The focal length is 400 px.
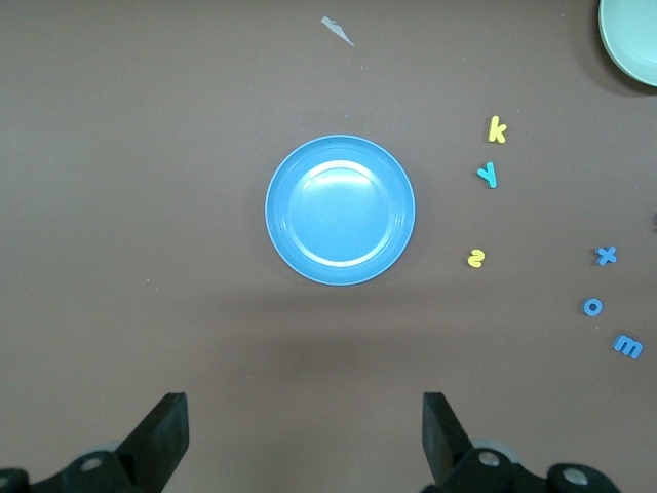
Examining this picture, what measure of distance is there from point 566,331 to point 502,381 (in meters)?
0.116

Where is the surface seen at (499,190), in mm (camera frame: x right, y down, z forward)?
(230, -83, 545)

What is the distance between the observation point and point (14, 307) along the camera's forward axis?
0.569 metres

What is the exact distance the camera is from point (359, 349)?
1.872ft

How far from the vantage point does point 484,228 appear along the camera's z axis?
55.0cm

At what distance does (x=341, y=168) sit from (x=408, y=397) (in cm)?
34.1

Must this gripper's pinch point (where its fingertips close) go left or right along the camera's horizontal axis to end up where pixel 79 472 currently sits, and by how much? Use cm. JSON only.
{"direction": "left", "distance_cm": 5.3}

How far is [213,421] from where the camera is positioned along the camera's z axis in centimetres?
58.5

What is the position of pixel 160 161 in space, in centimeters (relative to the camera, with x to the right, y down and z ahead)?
(-23.5, -12.3, 54.4)

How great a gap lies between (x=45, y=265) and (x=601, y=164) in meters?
0.789

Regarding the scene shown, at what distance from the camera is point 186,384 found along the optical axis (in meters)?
0.579

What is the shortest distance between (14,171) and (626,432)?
95.3cm

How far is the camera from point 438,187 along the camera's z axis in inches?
21.45

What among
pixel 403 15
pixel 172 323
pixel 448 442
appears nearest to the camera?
pixel 448 442

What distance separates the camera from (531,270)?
0.556m

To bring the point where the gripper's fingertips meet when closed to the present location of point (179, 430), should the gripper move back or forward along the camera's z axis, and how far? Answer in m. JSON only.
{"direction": "back", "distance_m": 0.021}

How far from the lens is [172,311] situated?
0.568 metres

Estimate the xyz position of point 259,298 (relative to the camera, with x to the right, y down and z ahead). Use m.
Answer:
(-0.103, 0.067, 0.564)

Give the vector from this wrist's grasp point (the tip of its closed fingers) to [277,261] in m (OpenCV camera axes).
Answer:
(-0.065, -0.048, 0.394)

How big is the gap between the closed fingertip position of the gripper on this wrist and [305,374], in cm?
42.8

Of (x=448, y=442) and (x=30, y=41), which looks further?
(x=30, y=41)

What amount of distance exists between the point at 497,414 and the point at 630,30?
0.551m

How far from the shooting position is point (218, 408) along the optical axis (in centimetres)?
58.3

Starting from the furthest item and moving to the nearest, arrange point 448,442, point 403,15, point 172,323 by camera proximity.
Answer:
point 172,323 → point 403,15 → point 448,442

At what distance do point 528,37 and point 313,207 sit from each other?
0.363m

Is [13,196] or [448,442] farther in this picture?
[13,196]

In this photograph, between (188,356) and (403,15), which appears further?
(188,356)
